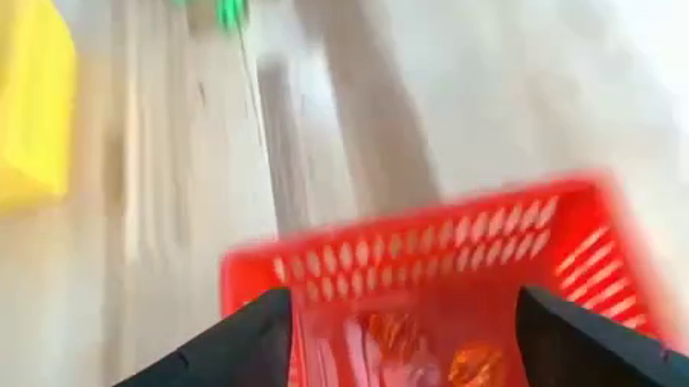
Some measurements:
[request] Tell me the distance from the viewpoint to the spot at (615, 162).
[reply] 24.7 cm
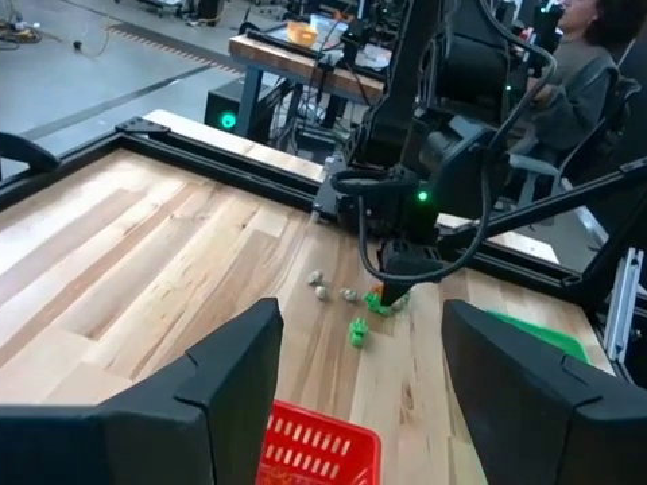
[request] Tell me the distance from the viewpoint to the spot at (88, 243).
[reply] 46.2 cm
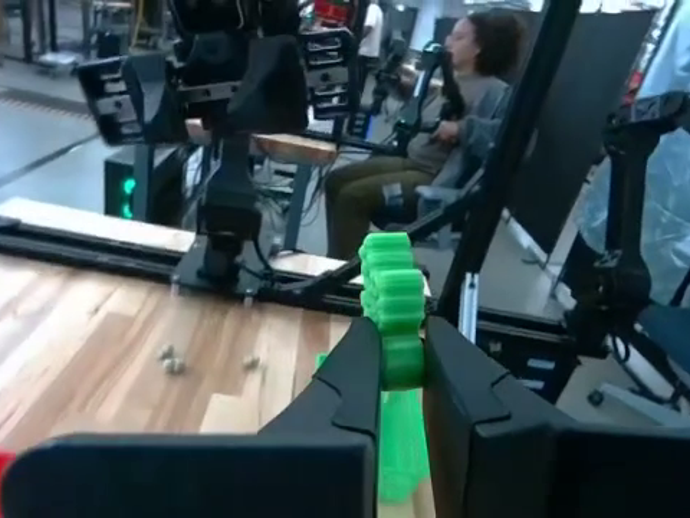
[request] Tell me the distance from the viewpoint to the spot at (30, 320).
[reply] 57.0 cm
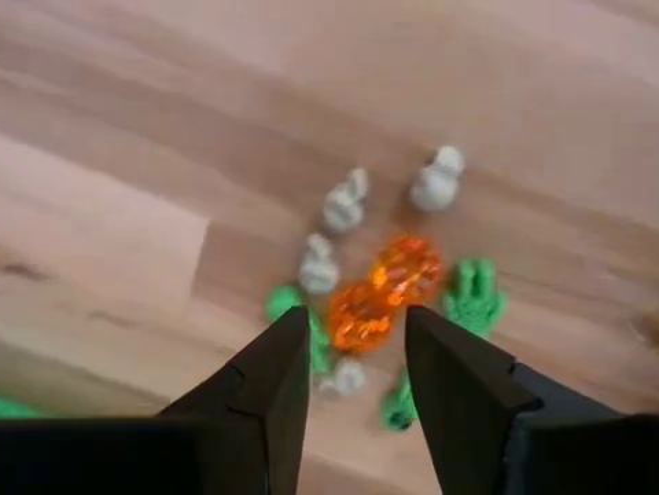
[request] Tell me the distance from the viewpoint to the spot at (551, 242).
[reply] 14.0 cm
